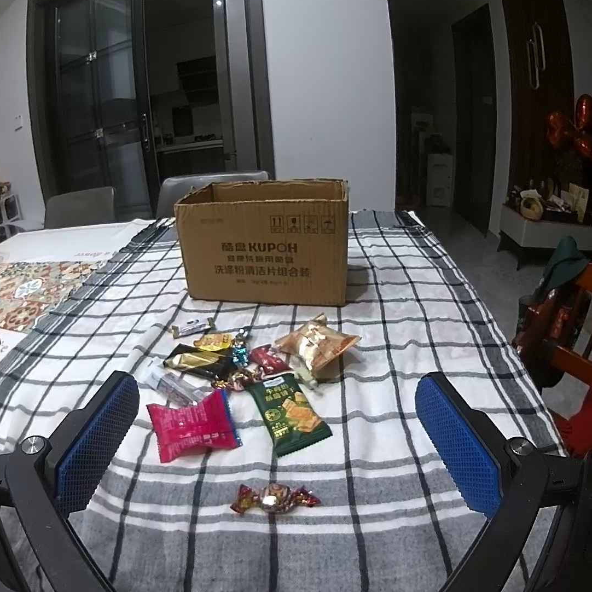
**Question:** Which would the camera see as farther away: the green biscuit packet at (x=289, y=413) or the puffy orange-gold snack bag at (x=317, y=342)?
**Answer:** Given the green biscuit packet at (x=289, y=413) and the puffy orange-gold snack bag at (x=317, y=342), the farther one from the lens is the puffy orange-gold snack bag.

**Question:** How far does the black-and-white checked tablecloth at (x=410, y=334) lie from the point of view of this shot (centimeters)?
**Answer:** In this image, the depth of the black-and-white checked tablecloth at (x=410, y=334) is roughly 39.7 centimeters.

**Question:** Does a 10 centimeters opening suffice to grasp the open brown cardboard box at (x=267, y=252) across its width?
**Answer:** no

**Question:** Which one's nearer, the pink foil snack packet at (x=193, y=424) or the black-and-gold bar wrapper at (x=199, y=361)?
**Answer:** Between the pink foil snack packet at (x=193, y=424) and the black-and-gold bar wrapper at (x=199, y=361), the one that comes first in depth is the pink foil snack packet.

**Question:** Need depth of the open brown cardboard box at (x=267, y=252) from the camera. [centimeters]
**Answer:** The range from the camera to the open brown cardboard box at (x=267, y=252) is 44.7 centimeters.

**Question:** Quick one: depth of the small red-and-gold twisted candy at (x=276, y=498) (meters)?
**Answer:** In this image, the depth of the small red-and-gold twisted candy at (x=276, y=498) is roughly 0.208 meters.

